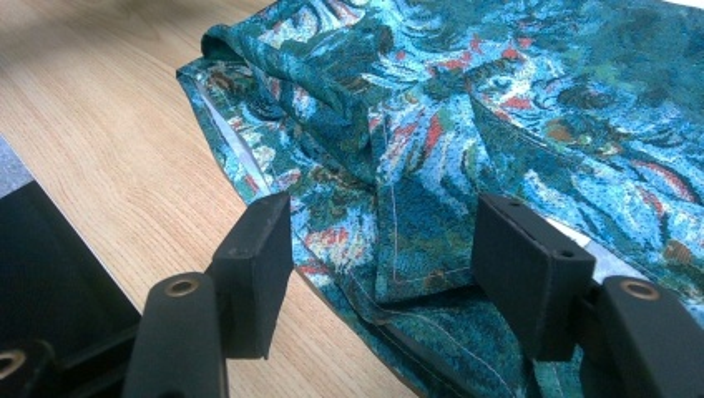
How far is the spot at pixel (171, 199) located from the spot at pixel (352, 150), in centimeters?
Answer: ~8.1 centimetres
What's the depth to the spot at pixel (342, 269), in centimeters?
Answer: ~13.0 centimetres
Roughly how far is the spot at pixel (600, 57) from the spot at pixel (151, 231) in the actual scene, in centimeters?
Answer: ~22.4 centimetres
